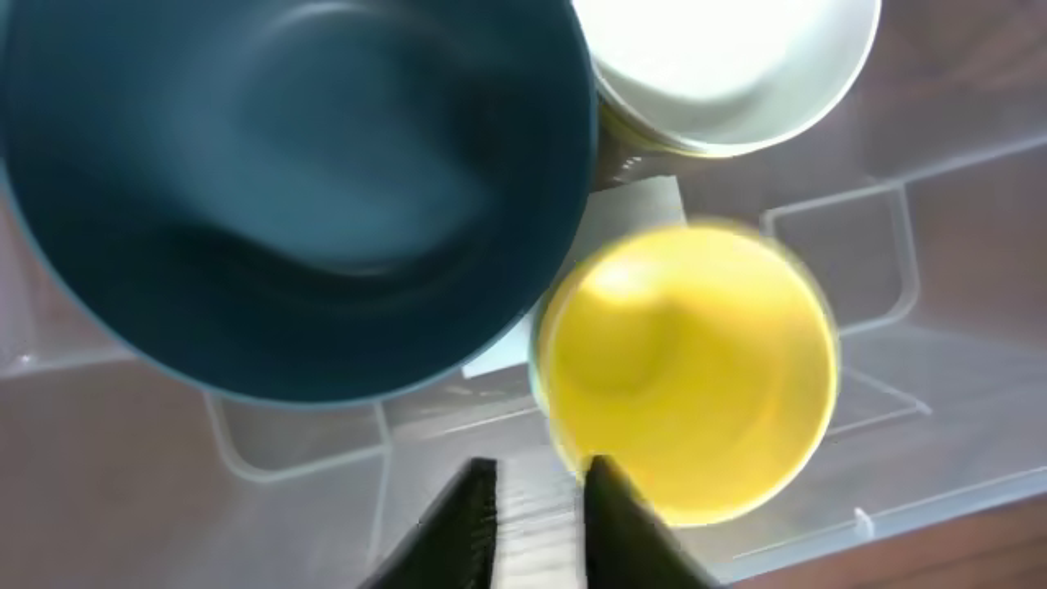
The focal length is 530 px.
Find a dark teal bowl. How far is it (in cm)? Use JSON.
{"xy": [277, 180], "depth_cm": 21.1}
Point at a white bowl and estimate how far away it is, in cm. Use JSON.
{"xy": [730, 66], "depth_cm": 24.0}
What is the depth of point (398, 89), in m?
0.213
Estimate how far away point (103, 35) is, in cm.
15.9
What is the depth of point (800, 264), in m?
0.268
